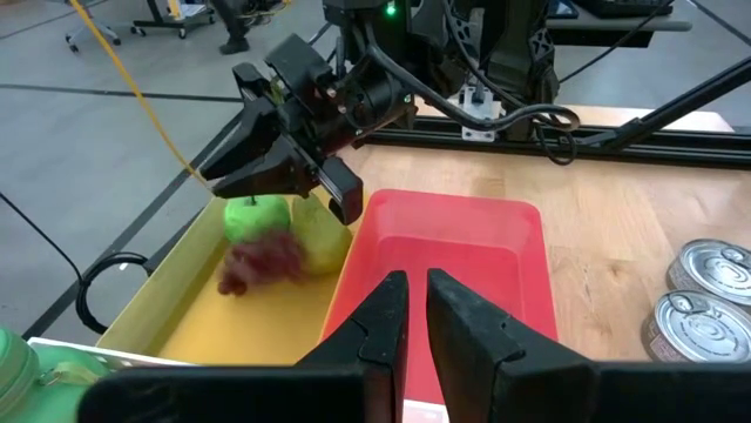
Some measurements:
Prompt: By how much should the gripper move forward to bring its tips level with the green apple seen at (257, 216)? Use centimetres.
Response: 29.7 cm

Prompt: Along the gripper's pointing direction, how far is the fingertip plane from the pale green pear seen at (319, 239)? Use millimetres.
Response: 274 mm

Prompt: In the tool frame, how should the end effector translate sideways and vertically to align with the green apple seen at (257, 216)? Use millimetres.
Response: left 145 mm, then down 89 mm

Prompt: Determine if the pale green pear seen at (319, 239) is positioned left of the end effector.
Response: yep

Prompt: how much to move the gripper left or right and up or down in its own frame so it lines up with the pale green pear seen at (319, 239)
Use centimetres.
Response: left 7.4 cm, then down 10.6 cm

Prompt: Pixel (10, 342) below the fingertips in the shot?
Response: yep

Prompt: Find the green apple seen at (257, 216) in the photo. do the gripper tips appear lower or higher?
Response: lower

